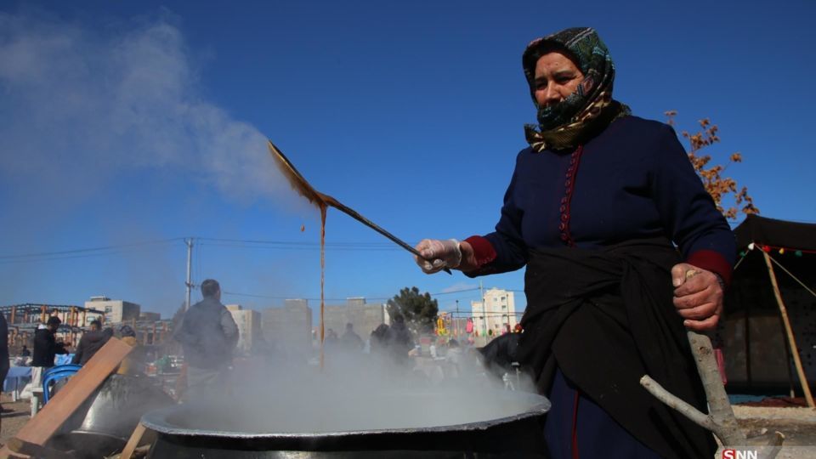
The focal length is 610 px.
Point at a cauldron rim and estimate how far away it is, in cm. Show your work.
Pixel: (168, 428)
Edge pixels: (144, 425), (549, 408)
Size in pixels = sqrt((549 - 144)**2 + (425 - 408)**2) = 405 px
True size ~ 94.4 cm
Distance = focal length * true size / size in pixels = 610 * 94.4 / 405 = 142.2 cm
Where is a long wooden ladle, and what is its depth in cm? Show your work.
Pixel: (330, 200)
Edge pixels: (270, 152), (450, 273)
Size in pixels = sqrt((450 - 270)**2 + (273 - 152)**2) = 217 px
True size ~ 59.2 cm
Distance = focal length * true size / size in pixels = 610 * 59.2 / 217 = 166.4 cm
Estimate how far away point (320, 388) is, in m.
2.220
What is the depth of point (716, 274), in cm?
126.0
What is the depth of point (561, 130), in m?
1.565
